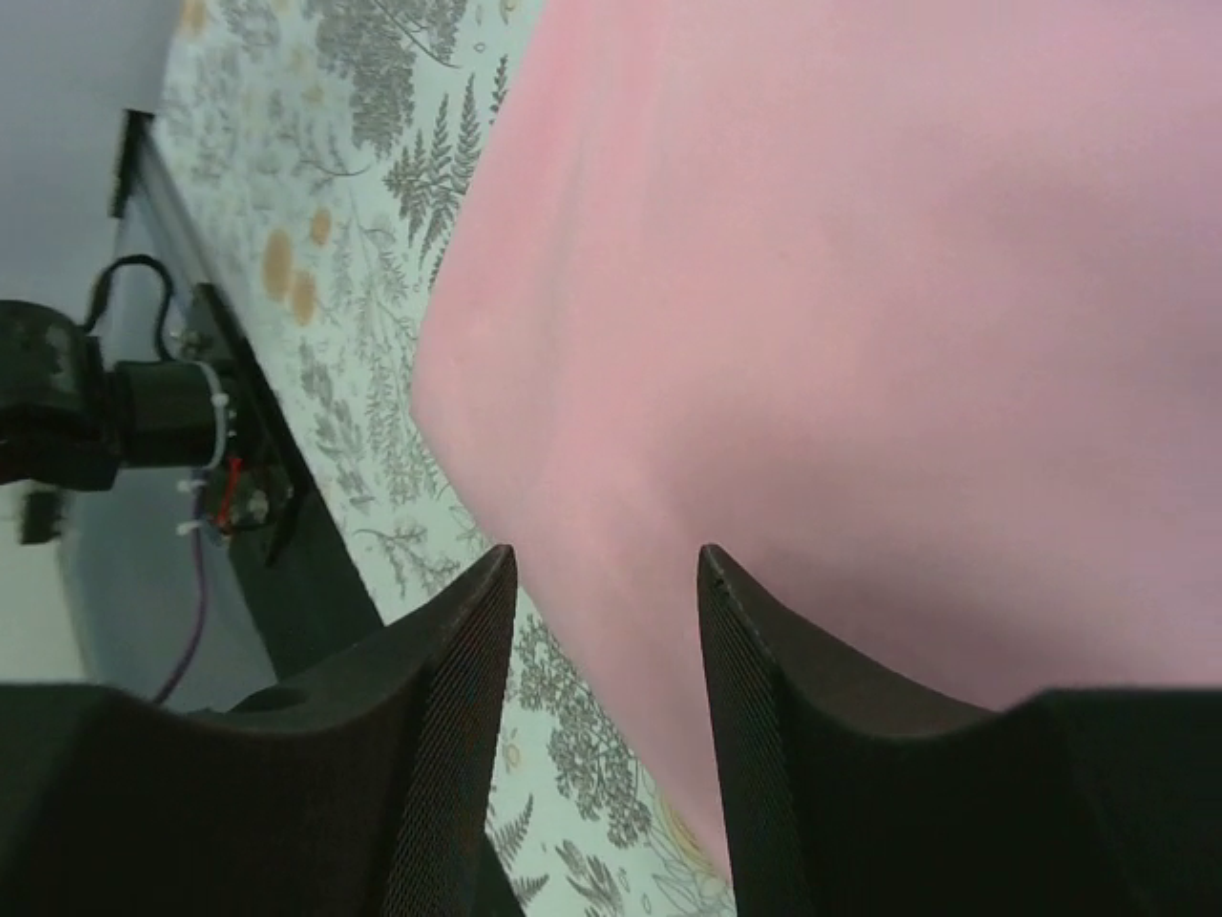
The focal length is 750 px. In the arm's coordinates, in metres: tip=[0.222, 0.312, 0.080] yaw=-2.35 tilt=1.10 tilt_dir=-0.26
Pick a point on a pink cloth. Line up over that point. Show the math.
Pink cloth: pixel (829, 287)
Where the gripper would land: (724, 549)
Error right in the image ~ 0.027 m
Error up in the image ~ 0.059 m
Image right, in the arm's axes = (cos(yaw), sin(yaw)) = (cos(-2.35), sin(-2.35)) = (-0.703, -0.711)
Image up, in the arm's axes = (-sin(yaw), cos(yaw)) = (0.711, -0.703)
Move = error right * image right + error up * image up = 0.027 * (-0.703, -0.711) + 0.059 * (0.711, -0.703) = (0.023, -0.061) m
Goal = tip + move = (0.222, 0.312) + (0.023, -0.061) = (0.245, 0.251) m
Distance to move = sqrt(0.023**2 + (-0.061)**2) = 0.065 m
Lined up to begin with (within 0.02 m)? 0.065 >= 0.02, so no
